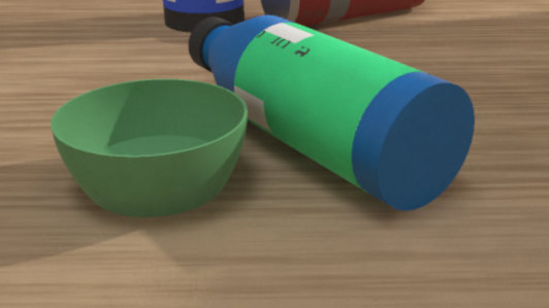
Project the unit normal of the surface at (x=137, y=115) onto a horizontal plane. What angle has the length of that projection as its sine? 72°
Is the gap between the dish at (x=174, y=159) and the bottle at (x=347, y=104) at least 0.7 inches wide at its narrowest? no
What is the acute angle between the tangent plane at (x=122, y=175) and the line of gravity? 10°
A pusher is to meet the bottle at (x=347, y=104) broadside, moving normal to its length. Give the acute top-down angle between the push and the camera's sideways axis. 35°
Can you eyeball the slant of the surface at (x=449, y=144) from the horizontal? 90°
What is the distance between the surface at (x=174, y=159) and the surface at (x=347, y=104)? 2.8 inches
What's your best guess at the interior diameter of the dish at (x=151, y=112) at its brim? 3.1 inches
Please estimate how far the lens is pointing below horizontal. 27°
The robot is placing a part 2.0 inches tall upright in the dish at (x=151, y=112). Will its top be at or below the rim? no
